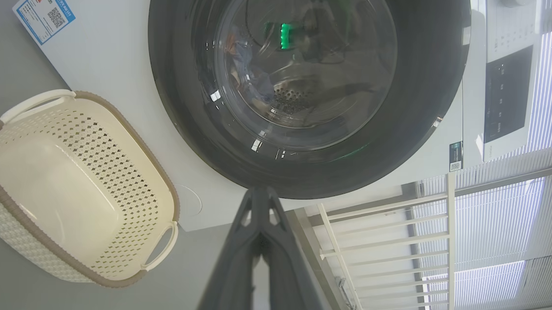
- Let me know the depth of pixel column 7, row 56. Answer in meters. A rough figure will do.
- 0.38 meters
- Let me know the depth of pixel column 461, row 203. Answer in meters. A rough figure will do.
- 1.56 meters
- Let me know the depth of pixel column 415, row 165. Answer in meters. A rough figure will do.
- 0.47 meters
